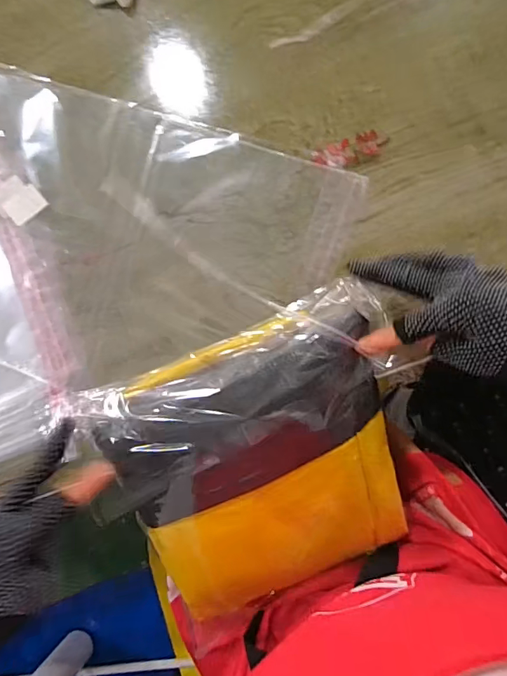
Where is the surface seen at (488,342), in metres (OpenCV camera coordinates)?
(0.162, 0.003, 0.305)

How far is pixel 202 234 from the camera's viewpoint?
446 mm

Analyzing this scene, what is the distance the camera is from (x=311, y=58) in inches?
17.74

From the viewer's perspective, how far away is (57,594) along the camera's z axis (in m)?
0.92

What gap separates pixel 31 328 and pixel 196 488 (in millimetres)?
255

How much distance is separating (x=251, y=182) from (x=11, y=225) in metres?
0.26

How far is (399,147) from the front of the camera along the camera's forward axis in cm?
43.4

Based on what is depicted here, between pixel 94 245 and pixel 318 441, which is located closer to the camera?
pixel 318 441

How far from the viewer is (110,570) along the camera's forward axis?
97.8cm

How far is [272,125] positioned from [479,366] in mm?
306

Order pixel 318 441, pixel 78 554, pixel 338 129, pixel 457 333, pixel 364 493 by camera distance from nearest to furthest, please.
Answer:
1. pixel 457 333
2. pixel 318 441
3. pixel 364 493
4. pixel 338 129
5. pixel 78 554

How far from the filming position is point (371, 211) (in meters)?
0.43

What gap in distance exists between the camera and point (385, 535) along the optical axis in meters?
0.44

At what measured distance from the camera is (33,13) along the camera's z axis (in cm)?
49.8

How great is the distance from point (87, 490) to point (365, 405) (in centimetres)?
22.9

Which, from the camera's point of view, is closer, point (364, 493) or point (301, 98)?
point (364, 493)

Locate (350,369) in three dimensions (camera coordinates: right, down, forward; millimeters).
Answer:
(79, 26, 359)

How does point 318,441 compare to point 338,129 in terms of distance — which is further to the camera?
point 338,129

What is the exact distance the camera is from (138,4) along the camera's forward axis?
480mm

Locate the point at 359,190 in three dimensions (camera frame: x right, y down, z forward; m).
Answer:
(0.102, -0.141, 0.431)

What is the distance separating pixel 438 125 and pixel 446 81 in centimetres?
4.4

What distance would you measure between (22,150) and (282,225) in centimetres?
28.7

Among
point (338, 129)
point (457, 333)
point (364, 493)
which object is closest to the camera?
point (457, 333)
